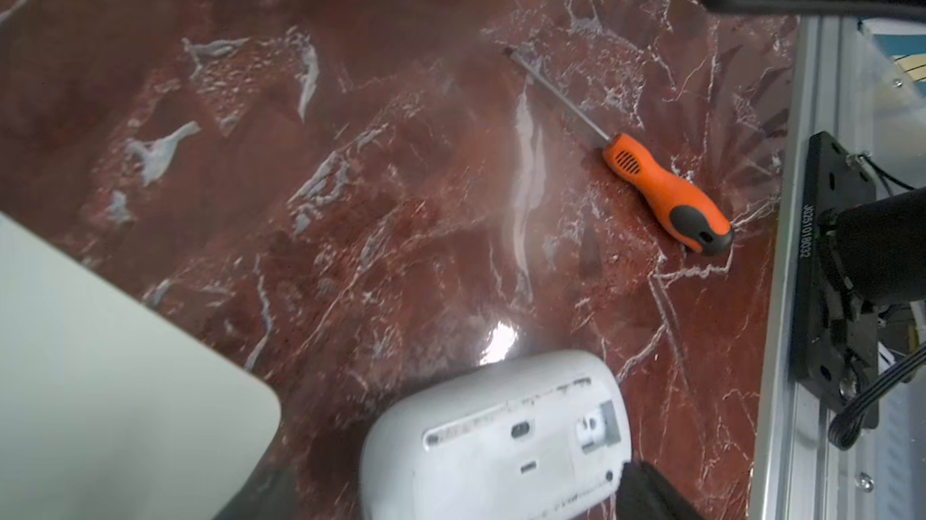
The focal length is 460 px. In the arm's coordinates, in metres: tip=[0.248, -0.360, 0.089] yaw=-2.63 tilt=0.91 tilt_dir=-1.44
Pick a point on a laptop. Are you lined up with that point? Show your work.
Laptop: at (32, 438)
Where the gripper would land if lowered straight down: (378, 453)
Offset right in the picture ≈ -0.090 m
Offset up in the picture ≈ 0.006 m
Picture right, in the arm's axes = (cos(yaw), sin(yaw)) = (cos(-2.63), sin(-2.63)) = (-0.872, -0.490)
Picture up, in the arm's axes = (-sin(yaw), cos(yaw)) = (0.490, -0.872)
Move = offset right × picture right + offset up × picture up = -0.090 × (-0.872, -0.490) + 0.006 × (0.490, -0.872) = (0.081, 0.039) m
New position = tip + move = (0.248, -0.360) + (0.081, 0.039) = (0.329, -0.321) m
Length of the move = √(0.081² + 0.039²) = 0.090 m
Lined up (within 0.02 m)? 0.090 ≥ 0.02, so no
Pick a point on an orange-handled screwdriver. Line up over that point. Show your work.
Orange-handled screwdriver: at (687, 212)
Where the gripper would land if lowered straight down: (378, 453)
Offset right in the picture ≈ 0.163 m
Offset up in the picture ≈ 0.103 m
Picture right, in the arm's axes = (cos(yaw), sin(yaw)) = (cos(-2.63), sin(-2.63)) = (-0.872, -0.490)
Picture up, in the arm's axes = (-sin(yaw), cos(yaw)) = (0.490, -0.872)
Move = offset right × picture right + offset up × picture up = 0.163 × (-0.872, -0.490) + 0.103 × (0.490, -0.872) = (-0.092, -0.170) m
New position = tip + move = (0.248, -0.360) + (-0.092, -0.170) = (0.156, -0.530) m
Length of the move = √((-0.092)² + (-0.170)²) = 0.193 m
Lined up before the move (within 0.02 m)? 0.193 ≥ 0.02, so no
